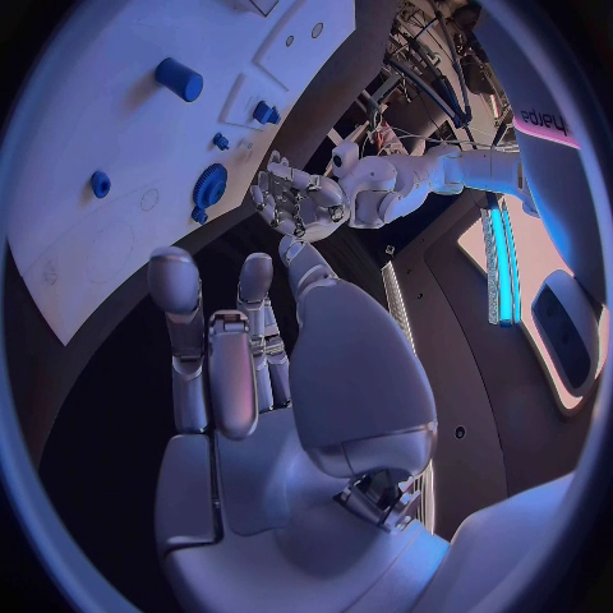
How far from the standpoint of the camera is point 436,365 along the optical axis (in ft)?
4.008

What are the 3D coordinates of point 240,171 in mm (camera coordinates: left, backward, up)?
(114, -270, 201)

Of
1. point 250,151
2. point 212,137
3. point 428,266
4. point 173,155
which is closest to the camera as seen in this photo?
point 173,155

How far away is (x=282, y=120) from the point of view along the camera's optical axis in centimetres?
24.9

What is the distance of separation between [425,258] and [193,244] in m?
2.542

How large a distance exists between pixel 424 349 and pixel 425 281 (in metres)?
0.761

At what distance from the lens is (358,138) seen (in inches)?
46.68

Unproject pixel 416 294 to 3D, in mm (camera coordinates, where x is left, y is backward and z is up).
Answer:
(-1396, -1806, 117)

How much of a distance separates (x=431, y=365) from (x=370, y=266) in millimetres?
1438

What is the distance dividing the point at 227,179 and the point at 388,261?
110.11 inches

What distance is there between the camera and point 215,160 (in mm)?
187

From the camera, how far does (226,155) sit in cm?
20.1

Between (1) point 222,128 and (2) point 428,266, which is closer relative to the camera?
(1) point 222,128

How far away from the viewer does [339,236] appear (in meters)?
2.103

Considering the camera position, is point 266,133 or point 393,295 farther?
point 393,295

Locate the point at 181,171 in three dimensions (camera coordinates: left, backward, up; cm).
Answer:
(14.0, -14.7, 12.6)

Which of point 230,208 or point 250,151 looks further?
point 230,208

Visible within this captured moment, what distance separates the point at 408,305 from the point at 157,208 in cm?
223.4

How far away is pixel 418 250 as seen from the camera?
2121 millimetres

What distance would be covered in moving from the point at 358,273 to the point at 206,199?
199.6cm

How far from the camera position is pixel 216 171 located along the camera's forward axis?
7.60 inches

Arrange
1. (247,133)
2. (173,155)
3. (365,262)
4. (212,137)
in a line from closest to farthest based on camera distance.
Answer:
(173,155), (212,137), (247,133), (365,262)

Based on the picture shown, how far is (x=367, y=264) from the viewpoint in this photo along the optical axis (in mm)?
2305
